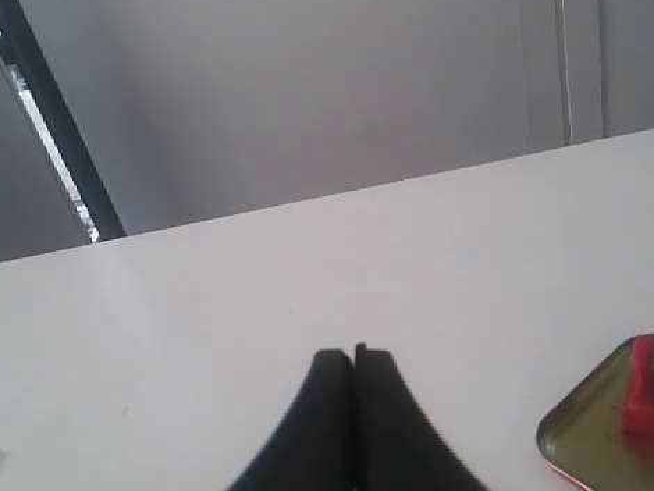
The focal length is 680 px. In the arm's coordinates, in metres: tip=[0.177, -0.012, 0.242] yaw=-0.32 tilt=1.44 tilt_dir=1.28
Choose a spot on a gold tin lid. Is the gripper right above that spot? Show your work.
Gold tin lid: pixel (637, 473)
Where the gripper would land: below the picture
Gap right in the picture ≈ 0.117 m
Gap up in the picture ≈ 0.177 m
Picture right, in the arm's axes = (cos(yaw), sin(yaw)) = (cos(-0.32), sin(-0.32)) = (0.949, -0.315)
Picture up, in the arm's axes = (-sin(yaw), cos(yaw)) = (0.315, 0.949)
Move = gap right × picture right + gap up × picture up = 0.117 × (0.949, -0.315) + 0.177 × (0.315, 0.949) = (0.167, 0.131) m
Goal = tip + move = (0.177, -0.012) + (0.167, 0.131) = (0.344, 0.119) m
Length of the move = √(0.167² + 0.131²) = 0.212 m
Lined up (within 0.02 m)? 0.212 ≥ 0.02, so no
